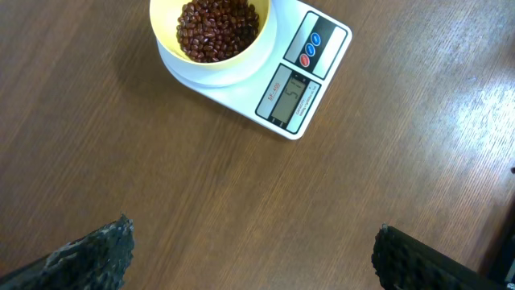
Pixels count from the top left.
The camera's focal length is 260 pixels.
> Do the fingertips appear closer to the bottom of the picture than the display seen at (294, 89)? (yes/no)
yes
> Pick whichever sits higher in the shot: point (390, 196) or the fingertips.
point (390, 196)
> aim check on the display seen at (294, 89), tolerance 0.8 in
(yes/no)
no
